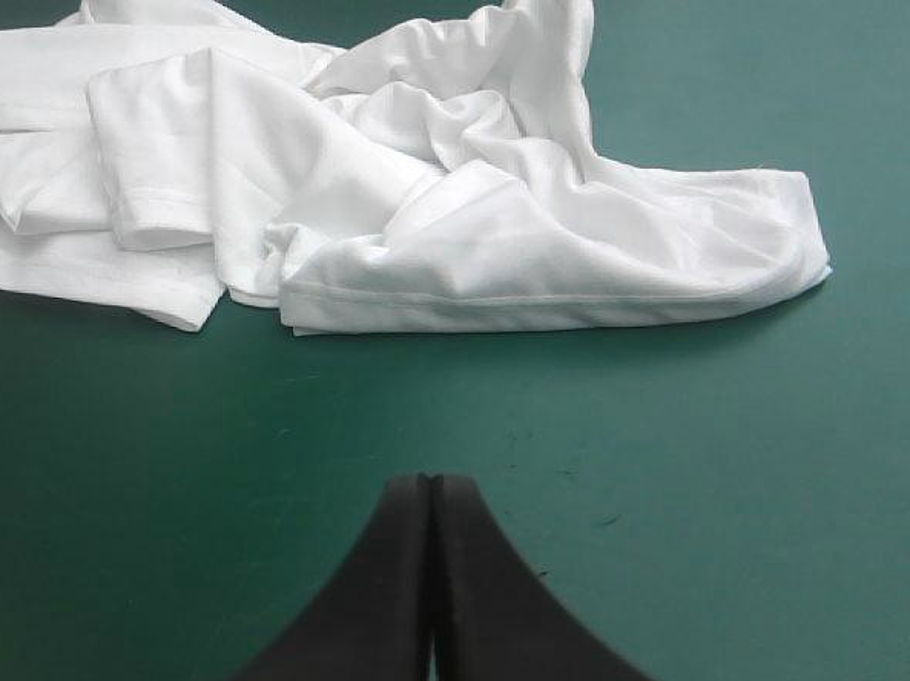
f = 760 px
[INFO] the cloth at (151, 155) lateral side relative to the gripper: Left
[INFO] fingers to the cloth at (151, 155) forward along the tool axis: 28.9 cm
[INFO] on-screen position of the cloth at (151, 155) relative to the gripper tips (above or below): Above
